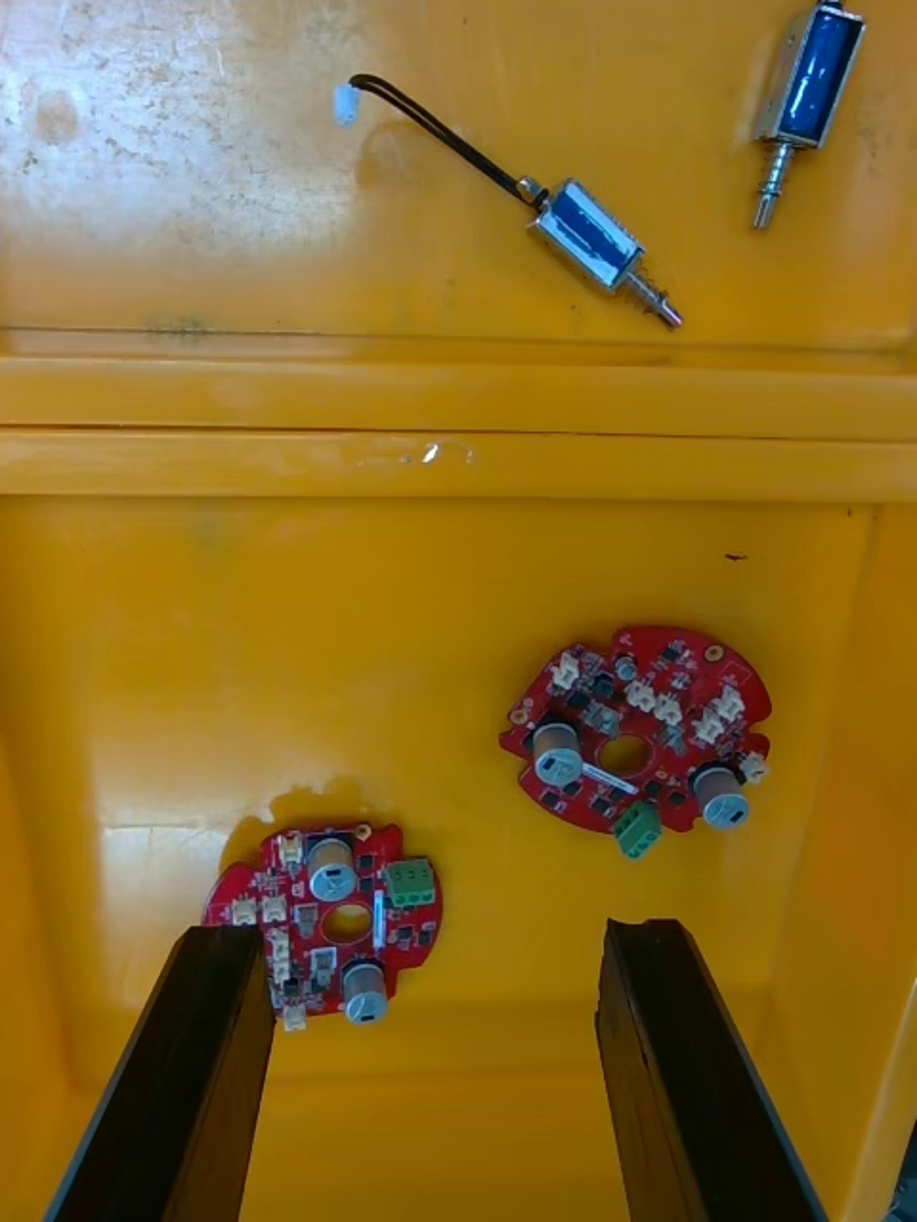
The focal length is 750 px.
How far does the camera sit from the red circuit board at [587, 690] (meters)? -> Around 0.26 meters.
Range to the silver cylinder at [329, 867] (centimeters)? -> Close to 26 centimeters.
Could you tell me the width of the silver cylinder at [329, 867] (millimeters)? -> Something like 15 millimeters.
